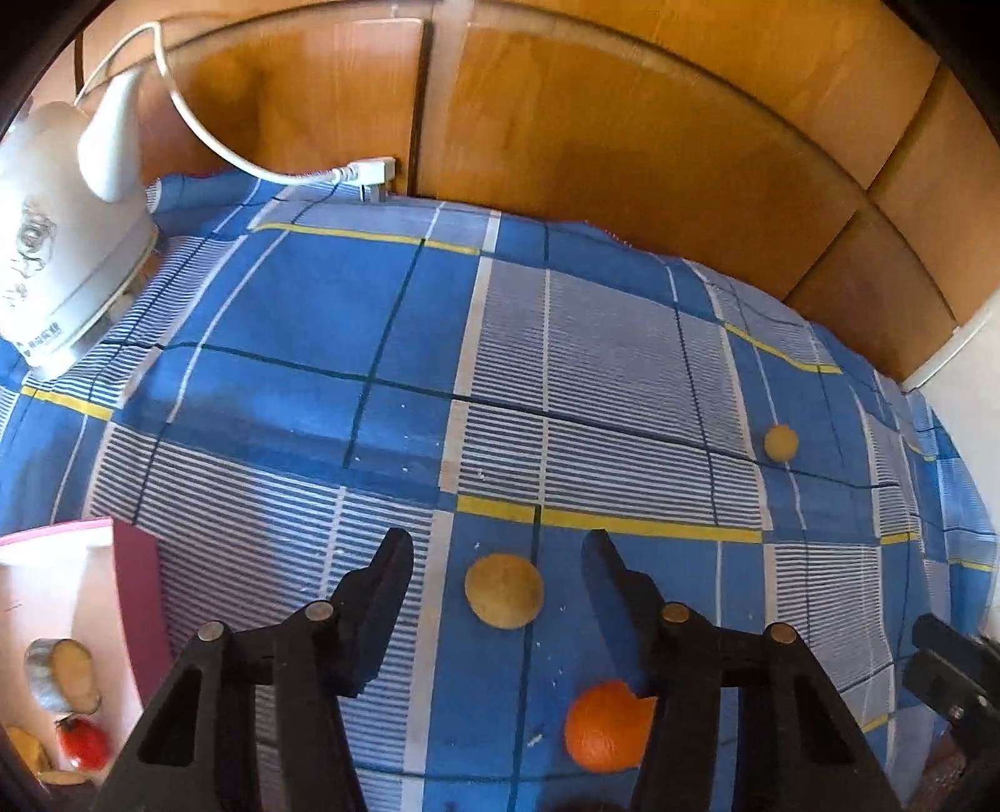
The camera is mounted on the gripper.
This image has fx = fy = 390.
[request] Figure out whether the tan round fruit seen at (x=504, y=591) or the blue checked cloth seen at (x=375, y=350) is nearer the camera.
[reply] tan round fruit
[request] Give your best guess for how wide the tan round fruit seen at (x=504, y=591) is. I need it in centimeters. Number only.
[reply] 2.7
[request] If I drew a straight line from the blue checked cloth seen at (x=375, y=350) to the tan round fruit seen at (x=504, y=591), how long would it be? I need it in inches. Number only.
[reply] 4.7
